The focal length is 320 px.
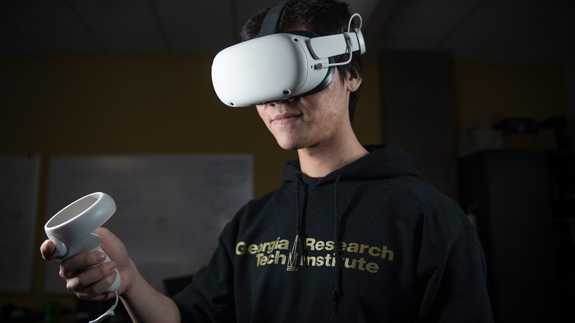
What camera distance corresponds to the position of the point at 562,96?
132 inches

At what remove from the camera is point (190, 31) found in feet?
8.57

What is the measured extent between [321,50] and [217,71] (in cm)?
23

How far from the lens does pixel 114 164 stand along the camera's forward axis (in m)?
2.86

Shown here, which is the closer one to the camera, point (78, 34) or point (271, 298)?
point (271, 298)

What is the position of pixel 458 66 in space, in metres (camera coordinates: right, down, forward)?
(1.75, -0.97, 3.26)

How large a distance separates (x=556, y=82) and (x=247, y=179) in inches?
134

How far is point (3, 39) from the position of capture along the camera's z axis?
2.69m

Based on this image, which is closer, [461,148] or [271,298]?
[271,298]

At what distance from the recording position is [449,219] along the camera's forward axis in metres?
0.63

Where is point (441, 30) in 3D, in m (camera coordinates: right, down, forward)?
(1.32, -1.12, 2.72)

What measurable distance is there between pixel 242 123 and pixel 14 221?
6.94 ft

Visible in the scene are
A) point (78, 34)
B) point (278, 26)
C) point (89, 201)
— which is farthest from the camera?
point (78, 34)

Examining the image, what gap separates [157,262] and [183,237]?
294 mm

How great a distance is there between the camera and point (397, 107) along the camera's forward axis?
9.48ft

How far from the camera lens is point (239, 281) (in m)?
0.81

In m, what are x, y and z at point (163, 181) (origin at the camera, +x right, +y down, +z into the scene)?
(-1.12, 0.18, 2.86)

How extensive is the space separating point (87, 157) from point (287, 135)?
280 cm

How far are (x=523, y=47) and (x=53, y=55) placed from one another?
439 cm

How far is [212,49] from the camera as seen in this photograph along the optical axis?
9.61ft

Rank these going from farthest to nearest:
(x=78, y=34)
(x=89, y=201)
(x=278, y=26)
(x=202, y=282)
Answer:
1. (x=78, y=34)
2. (x=202, y=282)
3. (x=278, y=26)
4. (x=89, y=201)

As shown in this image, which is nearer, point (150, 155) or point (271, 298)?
point (271, 298)

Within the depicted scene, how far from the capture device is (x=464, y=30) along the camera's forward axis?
272 centimetres
